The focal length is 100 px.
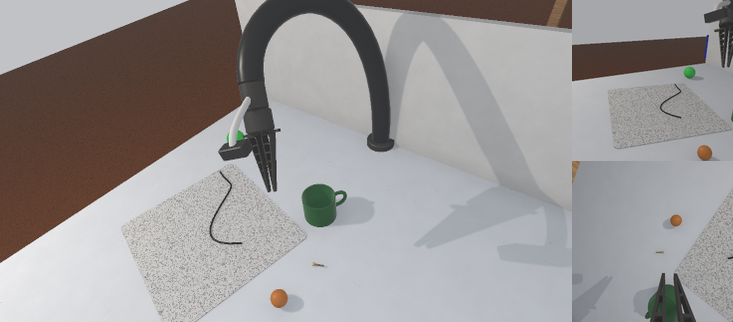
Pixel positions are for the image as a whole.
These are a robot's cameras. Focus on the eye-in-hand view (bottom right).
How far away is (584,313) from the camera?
1.635ft

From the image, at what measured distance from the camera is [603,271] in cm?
47.2

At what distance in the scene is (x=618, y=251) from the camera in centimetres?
44.9

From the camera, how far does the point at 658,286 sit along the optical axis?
366 millimetres

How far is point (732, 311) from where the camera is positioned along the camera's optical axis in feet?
0.883

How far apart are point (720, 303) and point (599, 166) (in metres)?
0.783

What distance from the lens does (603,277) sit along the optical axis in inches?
18.46

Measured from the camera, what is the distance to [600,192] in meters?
0.519

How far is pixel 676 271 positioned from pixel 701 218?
20.1 centimetres

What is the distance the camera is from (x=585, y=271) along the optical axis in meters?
0.517

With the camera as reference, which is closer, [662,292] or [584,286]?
[662,292]

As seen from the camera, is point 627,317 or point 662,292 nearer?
point 662,292

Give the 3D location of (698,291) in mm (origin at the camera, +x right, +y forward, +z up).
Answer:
(149, 309, -160)

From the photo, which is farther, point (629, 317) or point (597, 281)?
point (597, 281)

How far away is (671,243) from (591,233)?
404 millimetres

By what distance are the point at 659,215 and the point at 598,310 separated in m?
0.496

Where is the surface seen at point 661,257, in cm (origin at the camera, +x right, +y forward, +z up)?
(3.5, 36.9, -6.0)
